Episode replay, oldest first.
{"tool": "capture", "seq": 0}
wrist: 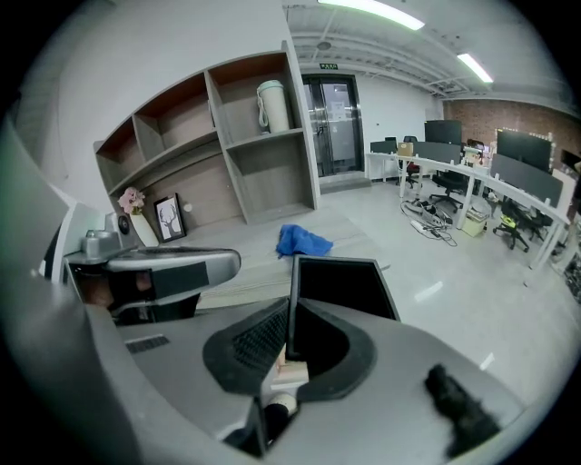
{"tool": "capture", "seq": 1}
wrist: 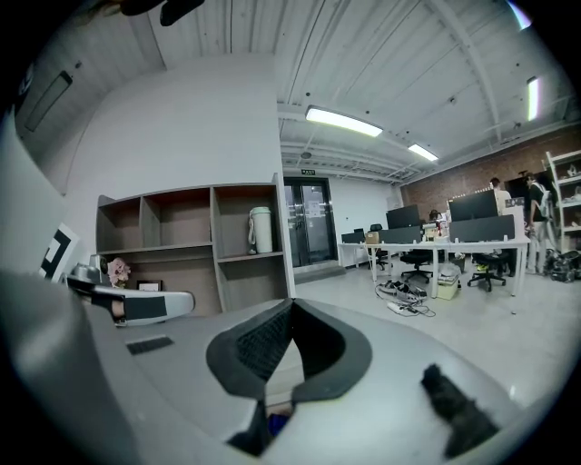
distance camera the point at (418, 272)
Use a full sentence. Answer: The z-distance from the camera to the point at (418, 272) is 2.014 meters.
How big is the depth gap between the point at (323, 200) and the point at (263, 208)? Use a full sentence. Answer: Seen from the camera, the point at (323, 200) lies further off than the point at (263, 208) by about 3.104 meters.
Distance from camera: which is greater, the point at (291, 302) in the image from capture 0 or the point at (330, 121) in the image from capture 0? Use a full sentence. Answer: Of the point at (291, 302) in the image from capture 0 and the point at (330, 121) in the image from capture 0, the one sitting further away is the point at (330, 121) in the image from capture 0.
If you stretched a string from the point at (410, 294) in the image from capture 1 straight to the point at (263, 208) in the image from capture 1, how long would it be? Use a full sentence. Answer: Going straight from the point at (410, 294) in the image from capture 1 to the point at (263, 208) in the image from capture 1 covers 2.166 meters.
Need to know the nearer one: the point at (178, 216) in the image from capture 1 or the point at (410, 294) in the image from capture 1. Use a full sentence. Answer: Of the point at (178, 216) in the image from capture 1 and the point at (410, 294) in the image from capture 1, the camera is closer to the point at (178, 216) in the image from capture 1.
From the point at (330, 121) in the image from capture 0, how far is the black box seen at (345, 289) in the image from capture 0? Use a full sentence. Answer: The Euclidean distance from the point at (330, 121) in the image from capture 0 to the black box seen at (345, 289) in the image from capture 0 measures 3.461 meters.
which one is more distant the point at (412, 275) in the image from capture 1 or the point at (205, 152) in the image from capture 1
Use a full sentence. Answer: Seen from the camera, of the point at (412, 275) in the image from capture 1 and the point at (205, 152) in the image from capture 1 the further one is the point at (412, 275) in the image from capture 1.
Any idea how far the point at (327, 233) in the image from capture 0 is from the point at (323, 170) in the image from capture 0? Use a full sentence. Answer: The vector from the point at (327, 233) in the image from capture 0 to the point at (323, 170) in the image from capture 0 has a length of 3.087 meters.
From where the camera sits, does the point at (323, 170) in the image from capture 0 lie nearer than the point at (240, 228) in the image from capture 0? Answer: no
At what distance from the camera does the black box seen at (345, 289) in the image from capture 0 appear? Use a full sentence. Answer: Along the camera's viewing axis, the black box seen at (345, 289) in the image from capture 0 is 0.134 meters out.
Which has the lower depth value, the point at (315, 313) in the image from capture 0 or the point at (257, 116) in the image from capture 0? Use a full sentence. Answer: Of the point at (315, 313) in the image from capture 0 and the point at (257, 116) in the image from capture 0, the camera is closer to the point at (315, 313) in the image from capture 0.
